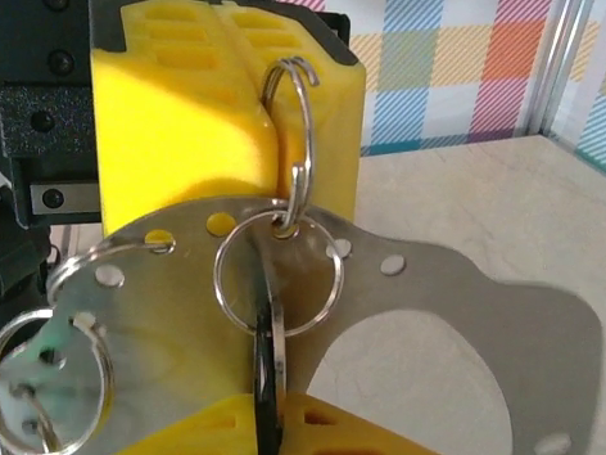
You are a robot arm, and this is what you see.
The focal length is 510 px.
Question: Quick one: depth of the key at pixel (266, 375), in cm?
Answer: 7.3 centimeters.

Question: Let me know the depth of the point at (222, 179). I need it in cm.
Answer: 7.2 centimeters.

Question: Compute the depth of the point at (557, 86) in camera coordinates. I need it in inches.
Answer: 32.8 inches.

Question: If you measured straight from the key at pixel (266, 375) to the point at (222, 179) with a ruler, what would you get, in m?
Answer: 0.029 meters.

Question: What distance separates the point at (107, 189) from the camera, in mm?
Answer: 82 millimeters.

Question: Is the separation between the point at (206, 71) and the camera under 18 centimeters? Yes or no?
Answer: Yes.

